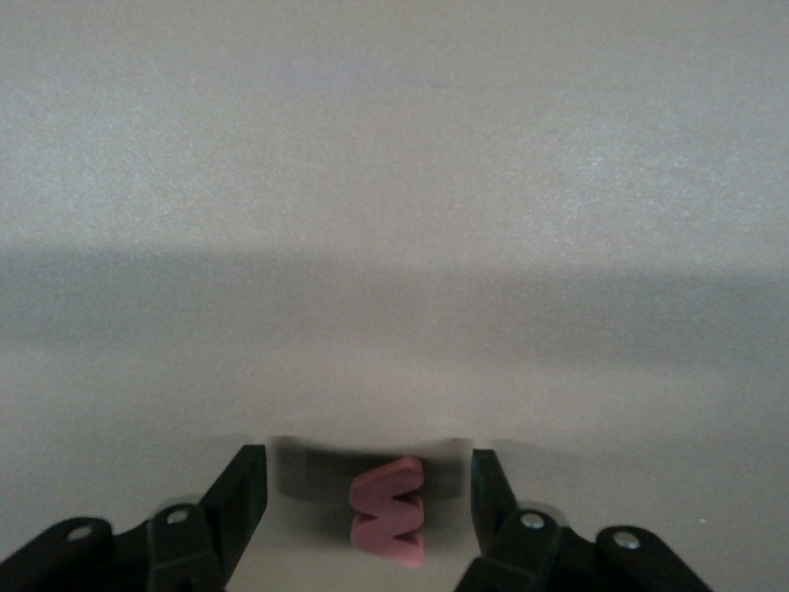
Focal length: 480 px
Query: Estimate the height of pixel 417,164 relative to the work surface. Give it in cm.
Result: 0.0 cm
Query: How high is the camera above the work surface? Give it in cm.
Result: 15.1 cm
